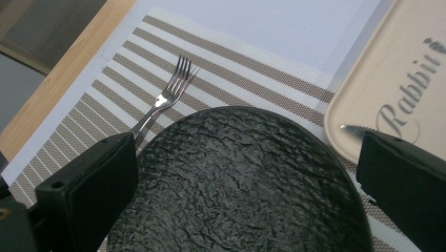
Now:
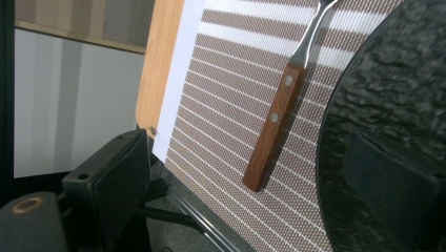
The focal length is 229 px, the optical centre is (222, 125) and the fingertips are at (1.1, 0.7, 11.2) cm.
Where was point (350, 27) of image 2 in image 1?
[163, 125]
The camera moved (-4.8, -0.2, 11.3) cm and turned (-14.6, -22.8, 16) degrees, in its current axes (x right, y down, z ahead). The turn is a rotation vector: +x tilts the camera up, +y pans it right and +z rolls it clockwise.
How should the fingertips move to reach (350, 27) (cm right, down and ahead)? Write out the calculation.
Same point in image 1: (163, 125)
Lens distortion: small
Corrected for the turn = (163, 125) rotated by (14.6, 22.8, -16) degrees = (249, 70)
Disparity in x = 249 − 350 = -101 px
Pixels from centre = 249 − 222 = 27 px
Depth = (focal length × move right − pixels from centre × move ahead) / disparity = (229 × (-4.8) − 27 × 11.3) / (-101) = (-1099.2 − 305.1) / (-101) = -1404.3 / (-101) = 13.9 cm
Right of the camera = (x − centre x) × depth / focal length = (350 − 222) × 13.9 / 229 = 7.8 cm
Down from the camera = (y − centre y) × depth / focal length = (27 − 125) × 13.9 / 229 = -5.9 cm
From the fingertips = (right, down, depth) − fingertips = (7.8, -5.9, 13.9) − (1.1, 0.7, 11.2) = (6.7, -6.6, 2.7) cm
Would the fingertips close on that exact spot? no
